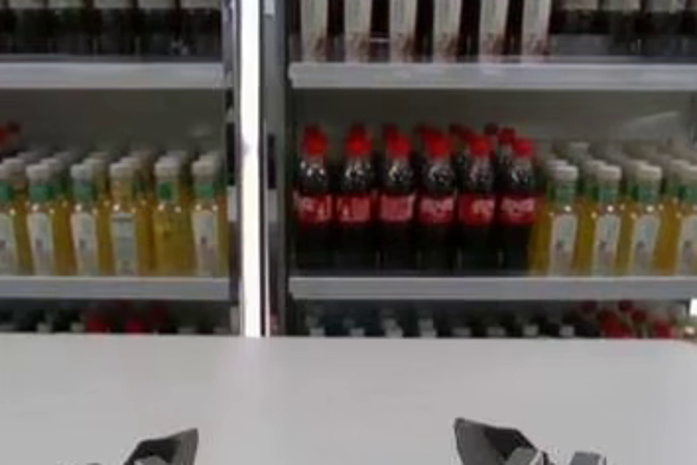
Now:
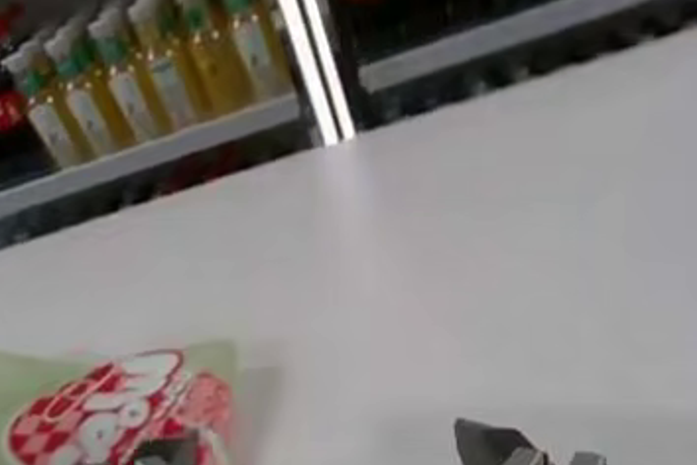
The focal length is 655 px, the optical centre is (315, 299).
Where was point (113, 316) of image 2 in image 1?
out of view
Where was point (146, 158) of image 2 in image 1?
[81, 290]
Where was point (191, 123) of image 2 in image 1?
[132, 273]
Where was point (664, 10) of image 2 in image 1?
[549, 314]
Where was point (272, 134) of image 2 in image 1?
[201, 307]
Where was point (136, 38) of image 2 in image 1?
[109, 189]
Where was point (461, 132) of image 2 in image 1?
[339, 361]
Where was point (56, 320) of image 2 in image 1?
out of view
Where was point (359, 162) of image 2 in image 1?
[250, 358]
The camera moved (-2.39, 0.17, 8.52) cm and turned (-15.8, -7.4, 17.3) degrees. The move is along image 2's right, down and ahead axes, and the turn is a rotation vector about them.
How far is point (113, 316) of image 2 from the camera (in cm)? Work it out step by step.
In image 1: out of view, so can't triangulate
Depth ≈ 45.8 cm
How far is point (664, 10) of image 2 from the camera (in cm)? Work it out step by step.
In image 1: (549, 314)
Lens distortion: small
With the camera's turn undone = (549, 314) rotated by (15.8, 7.4, -17.3) degrees = (627, 34)
Parallax in x = 627 − 664 = -37 px
Pixels from centre = 627 − 315 = 312 px
Depth = (focal length × move right − pixels from centre × move ahead) ÷ parallax = (655 × (-2.39) − 312 × 8.52) ÷ (-37) = (-1565.45 − 2658.24) ÷ (-37) = -4223.69 ÷ (-37) = 114.2 cm
